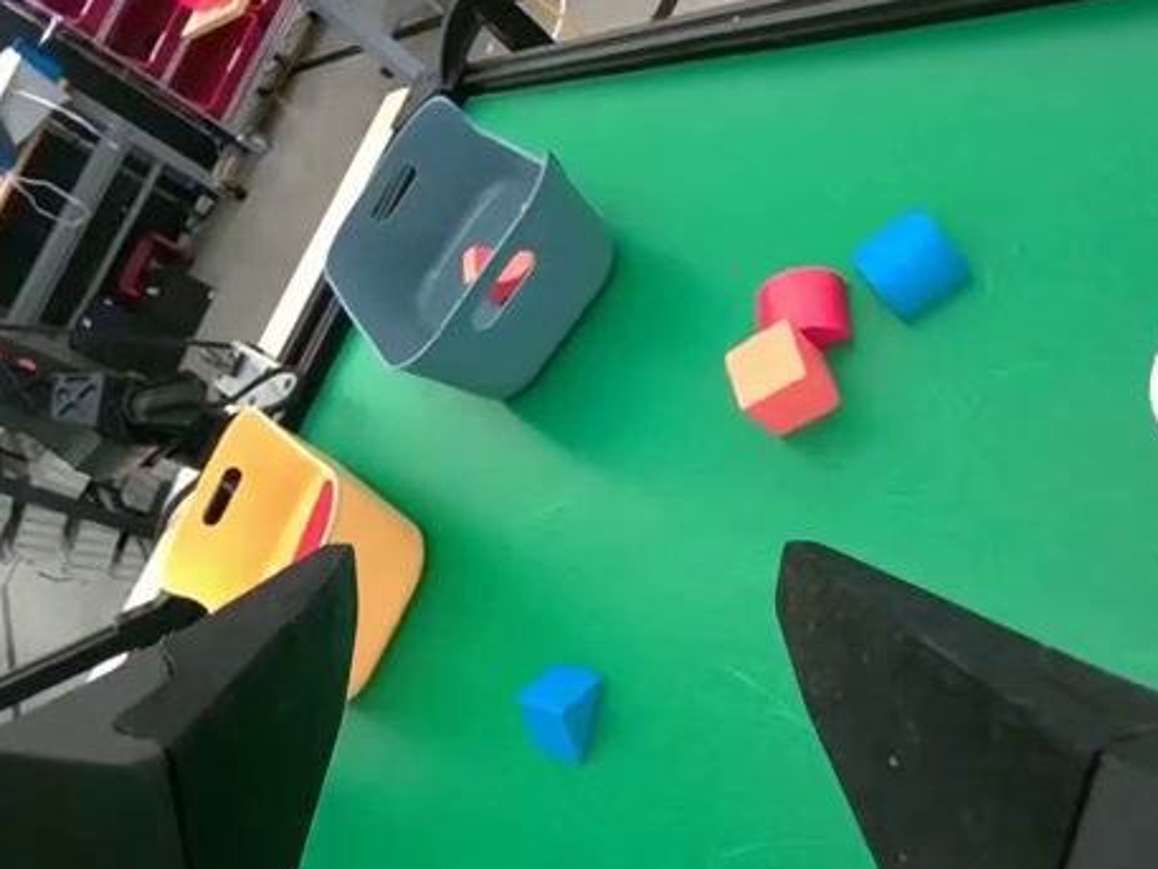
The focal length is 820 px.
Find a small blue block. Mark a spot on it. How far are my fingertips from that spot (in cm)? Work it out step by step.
Where the fingertips would meet: pixel (563, 571), depth ≈ 10.9 cm
Small blue block: pixel (913, 264), depth ≈ 30.9 cm
Forward = object depth - fingertip depth = 30.9 - 10.9 = 20.0 cm
Right of the fingertips ≈ 15.3 cm
Down from the fingertips ≈ -8.2 cm
Distance = sqrt(forward^2 + right^2 + down^2) = sqrt(20.0^2 + 15.3^2 + (-8.2)^2) = 26.5 cm
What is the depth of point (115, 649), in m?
0.642
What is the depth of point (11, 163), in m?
3.399
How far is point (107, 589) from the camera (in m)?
2.754
